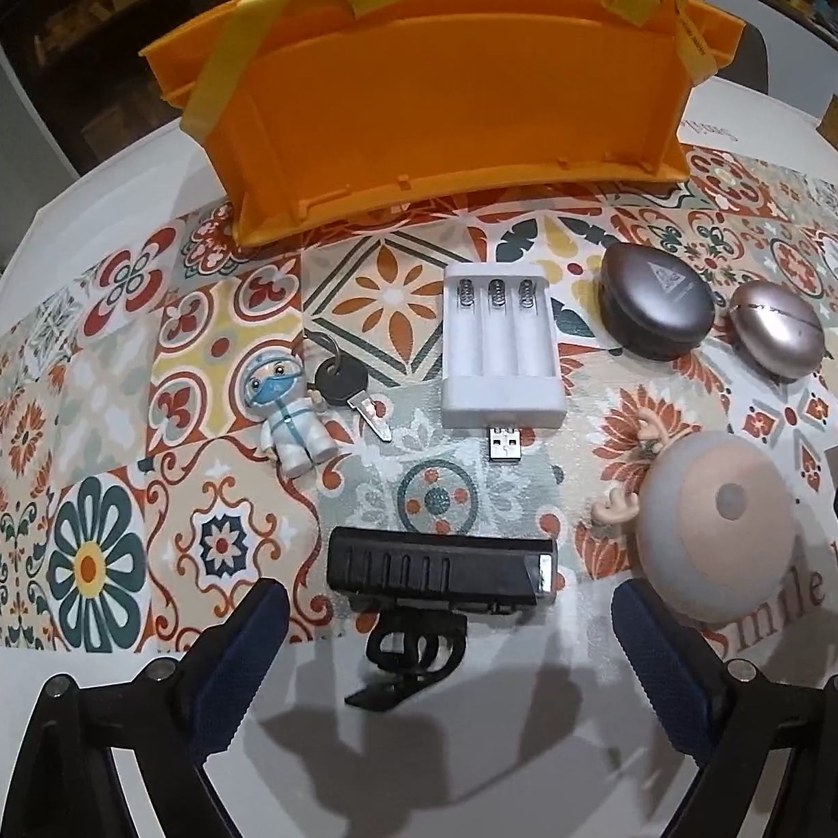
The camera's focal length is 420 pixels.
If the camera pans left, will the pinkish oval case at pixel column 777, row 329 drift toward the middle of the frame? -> no
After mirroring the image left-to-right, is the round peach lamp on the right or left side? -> left
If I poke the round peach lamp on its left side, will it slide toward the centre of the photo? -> no
